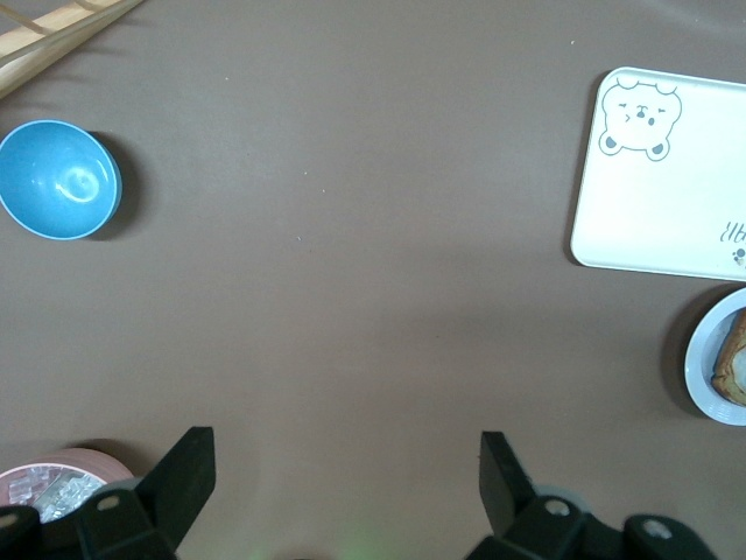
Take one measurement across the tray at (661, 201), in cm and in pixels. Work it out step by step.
Actual size: about 27.1 cm
Edge pixels: (657, 272), (676, 75)
Size in the image = sqrt((676 - 657)^2 + (272 - 75)^2) = 198 px
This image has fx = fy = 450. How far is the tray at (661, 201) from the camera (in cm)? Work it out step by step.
Depth = focal length * actual size / size in the image = 450 * 27.1 / 198 = 61.6 cm
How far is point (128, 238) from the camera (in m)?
0.58
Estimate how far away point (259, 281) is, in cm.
61.0
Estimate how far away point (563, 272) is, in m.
0.65
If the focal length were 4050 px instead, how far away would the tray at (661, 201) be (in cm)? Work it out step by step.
Depth = focal length * actual size / size in the image = 4050 * 27.1 / 198 = 554.3 cm
